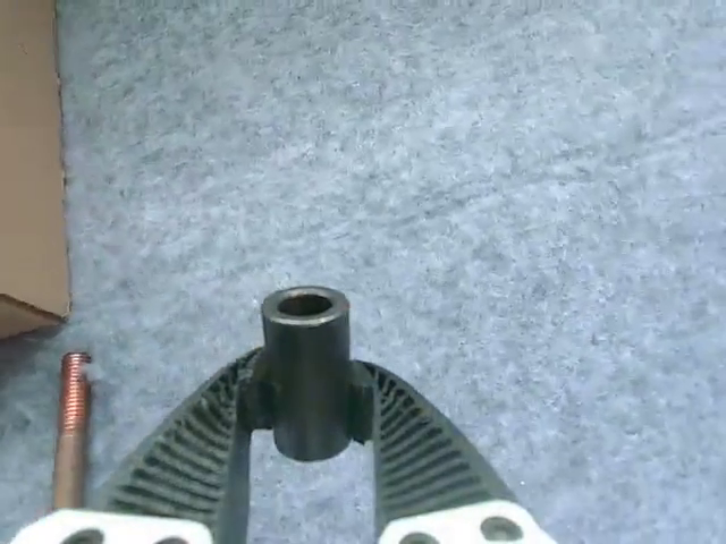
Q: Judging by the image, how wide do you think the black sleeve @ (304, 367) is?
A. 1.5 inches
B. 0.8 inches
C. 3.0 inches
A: B.
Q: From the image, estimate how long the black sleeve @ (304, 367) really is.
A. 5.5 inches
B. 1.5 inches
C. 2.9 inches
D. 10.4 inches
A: B.
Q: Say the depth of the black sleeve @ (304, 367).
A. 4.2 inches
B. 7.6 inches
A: A.
